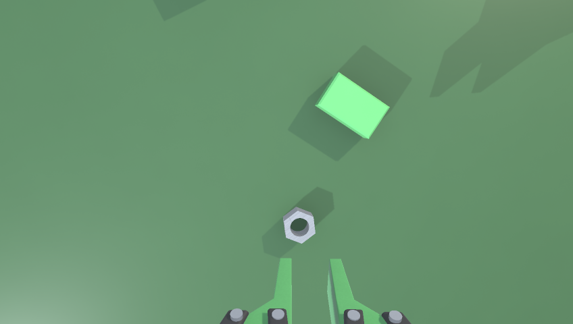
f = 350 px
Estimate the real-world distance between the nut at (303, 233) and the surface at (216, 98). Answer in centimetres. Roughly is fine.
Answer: A string stretched from the nut at (303, 233) to the surface at (216, 98) would measure 10 cm.
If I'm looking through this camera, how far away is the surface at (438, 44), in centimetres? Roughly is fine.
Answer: Seen from the camera, the surface at (438, 44) lies at a depth of 23 cm.
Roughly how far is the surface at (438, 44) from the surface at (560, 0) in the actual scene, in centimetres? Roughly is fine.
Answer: Between the surface at (438, 44) and the surface at (560, 0), the distance is 9 cm.
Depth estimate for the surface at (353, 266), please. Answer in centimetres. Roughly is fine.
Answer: The surface at (353, 266) lies at roughly 24 cm from the camera.
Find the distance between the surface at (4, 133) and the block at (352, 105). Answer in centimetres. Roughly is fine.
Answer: The real-world distance between the surface at (4, 133) and the block at (352, 105) is approximately 21 cm.
